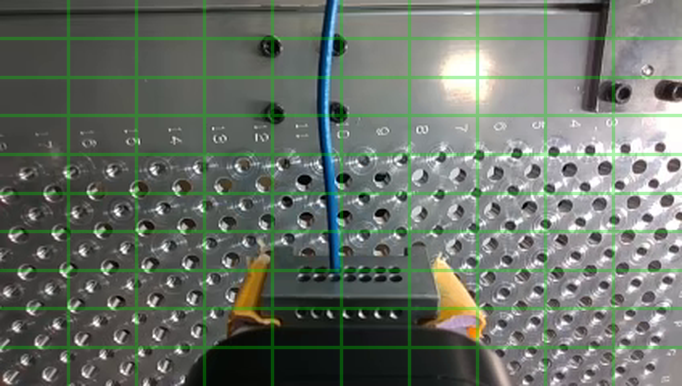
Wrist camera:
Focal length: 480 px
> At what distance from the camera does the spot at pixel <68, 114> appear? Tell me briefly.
Depth: 0.223 m.
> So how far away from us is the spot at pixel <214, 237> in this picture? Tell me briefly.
I'd say 0.249 m.
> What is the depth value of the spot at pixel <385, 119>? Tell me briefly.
Somewhere near 0.240 m.
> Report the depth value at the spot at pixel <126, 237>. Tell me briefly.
Approximately 0.244 m.
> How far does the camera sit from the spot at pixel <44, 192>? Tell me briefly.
About 0.233 m from the camera.
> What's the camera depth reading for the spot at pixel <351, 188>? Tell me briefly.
Approximately 0.249 m.
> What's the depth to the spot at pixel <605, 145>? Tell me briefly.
Maybe 0.257 m.
